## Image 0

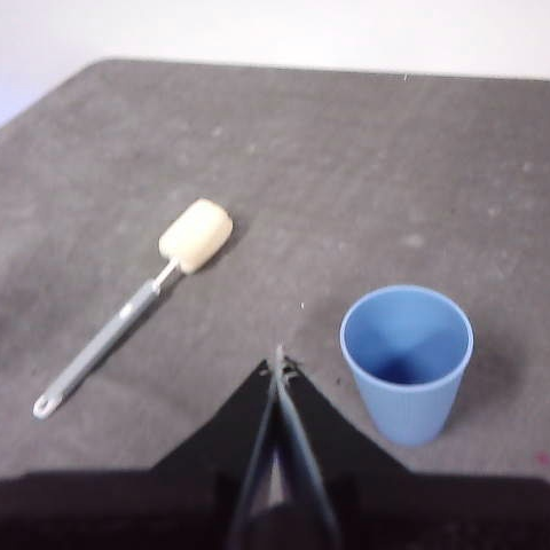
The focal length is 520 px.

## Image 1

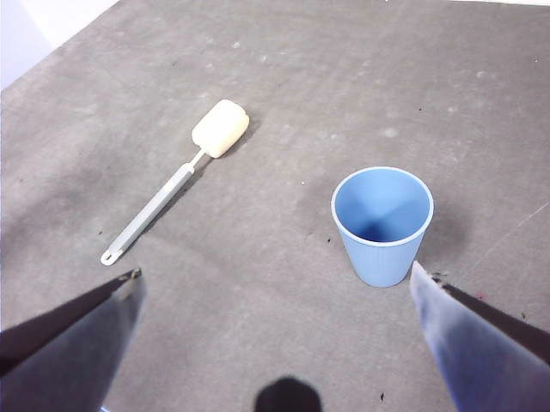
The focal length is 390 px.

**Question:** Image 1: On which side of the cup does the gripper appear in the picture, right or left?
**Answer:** left

